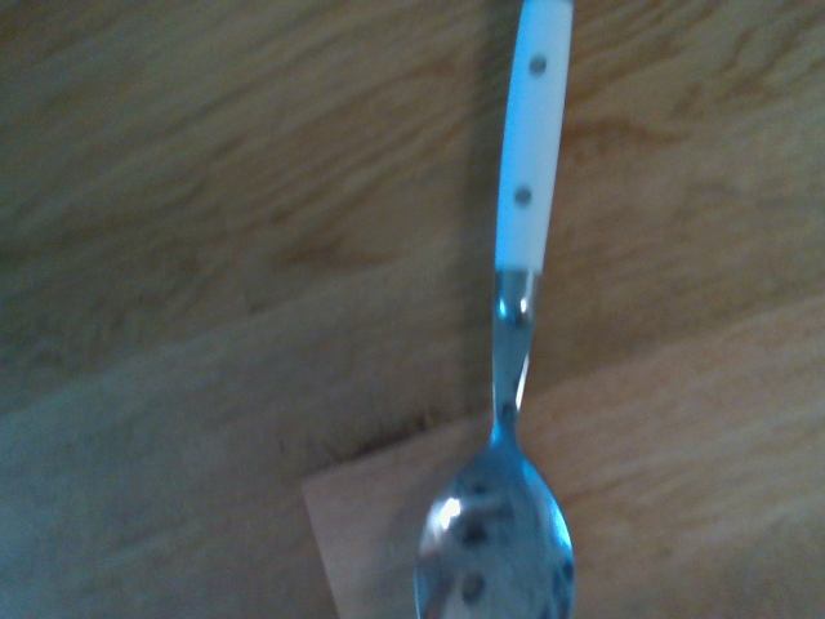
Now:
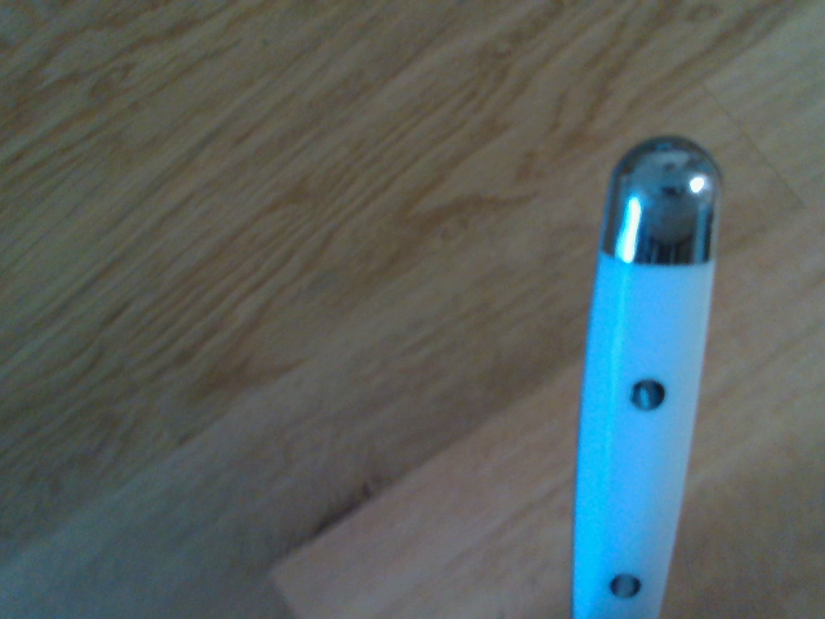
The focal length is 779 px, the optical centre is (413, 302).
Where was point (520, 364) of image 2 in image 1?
[618, 320]
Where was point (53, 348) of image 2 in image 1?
[155, 176]
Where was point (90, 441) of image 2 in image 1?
[169, 277]
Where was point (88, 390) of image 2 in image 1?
[179, 226]
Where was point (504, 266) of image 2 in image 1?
[632, 214]
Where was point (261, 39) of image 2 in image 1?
out of view
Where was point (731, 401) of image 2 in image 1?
out of view
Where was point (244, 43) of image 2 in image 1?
out of view
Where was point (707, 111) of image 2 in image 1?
out of view
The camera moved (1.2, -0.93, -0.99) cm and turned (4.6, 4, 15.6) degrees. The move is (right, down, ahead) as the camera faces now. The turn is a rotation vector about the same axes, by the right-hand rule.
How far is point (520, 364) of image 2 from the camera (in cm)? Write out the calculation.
Match in image 1: (618, 320)
Lens distortion: small
Without the rotation = (618, 320) rotated by (-4.6, -4, -15.6) degrees = (568, 333)
Disparity in x = 568 − 520 = 48 px
Pixels from centre = 568 − 413 = 155 px
Depth = (focal length × move right − pixels from centre × move ahead) / disparity = (779 × 1.2 − 155 × (-0.99)) / 48 = (934.8 − (-153.45)) / 48 = 1088.25 / 48 = 22.7 cm
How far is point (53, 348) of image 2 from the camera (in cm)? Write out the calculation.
Match in image 1: (155, 176)
Lens distortion: small
Without the rotation = (155, 176) rotated by (-4.6, -4, -15.6) degrees = (79, 319)
Disparity in y = 319 − 348 = -29 px
Pixels from centre = 319 − 302 = 17 px
Depth = (focal length × move down − pixels from centre × move ahead) / disparity = (779 × (-0.93) − 17 × (-0.99)) / (-29) = (-724.47 − (-16.83)) / (-29) = -707.64 / (-29) = 24.4 cm
